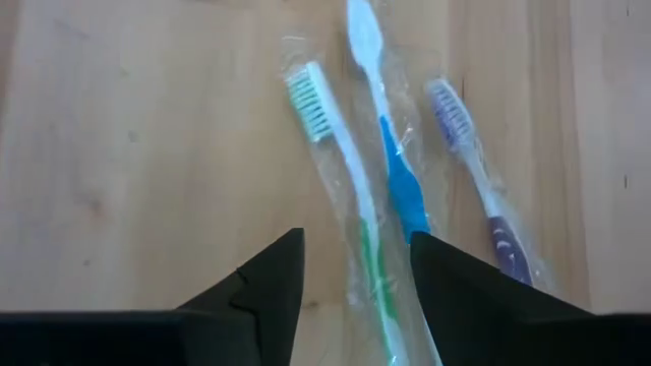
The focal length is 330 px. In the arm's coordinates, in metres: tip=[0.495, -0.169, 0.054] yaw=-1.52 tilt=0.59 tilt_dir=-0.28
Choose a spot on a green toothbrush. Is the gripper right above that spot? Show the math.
Green toothbrush: pixel (359, 181)
Where the gripper would land: (340, 245)
Error right in the image ~ 0.007 m
Error up in the image ~ 0.026 m
Image right, in the arm's axes = (cos(yaw), sin(yaw)) = (cos(-1.52), sin(-1.52)) = (0.051, -0.999)
Image up, in the arm's axes = (-sin(yaw), cos(yaw)) = (0.999, 0.051)
Move = error right * image right + error up * image up = 0.007 * (0.051, -0.999) + 0.026 * (0.999, 0.051) = (0.026, -0.006) m
Goal = tip + move = (0.495, -0.169) + (0.026, -0.006) = (0.521, -0.175) m
Distance to move = sqrt(0.026**2 + (-0.006)**2) = 0.027 m
Lined up (within 0.02 m)? 0.027 >= 0.02, so no
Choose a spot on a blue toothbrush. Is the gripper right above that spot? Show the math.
Blue toothbrush: pixel (392, 153)
Where the gripper would land: (340, 245)
Error right in the image ~ 0.021 m
Error up in the image ~ 0.038 m
Image right, in the arm's axes = (cos(yaw), sin(yaw)) = (cos(-1.52), sin(-1.52)) = (0.051, -0.999)
Image up, in the arm's axes = (-sin(yaw), cos(yaw)) = (0.999, 0.051)
Move = error right * image right + error up * image up = 0.021 * (0.051, -0.999) + 0.038 * (0.999, 0.051) = (0.039, -0.019) m
Goal = tip + move = (0.495, -0.169) + (0.039, -0.019) = (0.534, -0.188) m
Distance to move = sqrt(0.039**2 + (-0.019)**2) = 0.043 m
Lined up (within 0.02 m)? 0.043 >= 0.02, so no
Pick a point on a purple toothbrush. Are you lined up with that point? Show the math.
Purple toothbrush: pixel (507, 245)
Where the gripper would land: (340, 245)
Error right in the image ~ 0.074 m
Error up in the image ~ 0.000 m
Image right, in the arm's axes = (cos(yaw), sin(yaw)) = (cos(-1.52), sin(-1.52)) = (0.051, -0.999)
Image up, in the arm's axes = (-sin(yaw), cos(yaw)) = (0.999, 0.051)
Move = error right * image right + error up * image up = 0.074 * (0.051, -0.999) + 0.000 * (0.999, 0.051) = (0.004, -0.074) m
Goal = tip + move = (0.495, -0.169) + (0.004, -0.074) = (0.499, -0.243) m
Distance to move = sqrt(0.004**2 + (-0.074)**2) = 0.074 m
Lined up (within 0.02 m)? 0.074 >= 0.02, so no
